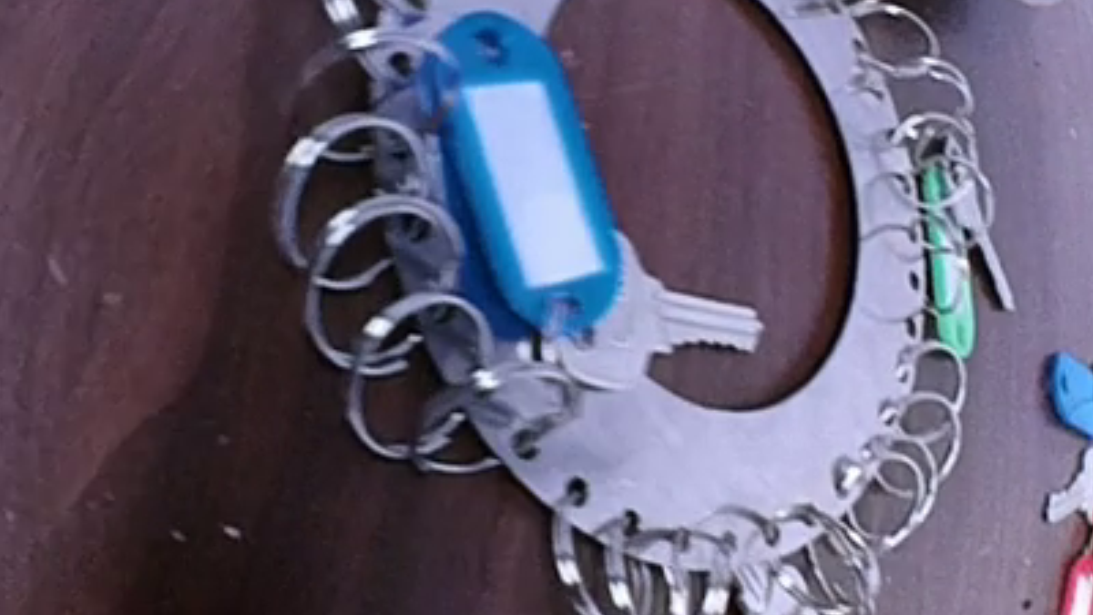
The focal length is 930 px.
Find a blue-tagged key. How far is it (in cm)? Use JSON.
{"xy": [517, 154], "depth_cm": 13.0}
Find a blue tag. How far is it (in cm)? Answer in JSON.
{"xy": [1077, 386], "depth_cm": 24.9}
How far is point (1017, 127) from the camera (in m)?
0.264
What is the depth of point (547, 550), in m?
0.128
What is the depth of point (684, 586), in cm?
13.8
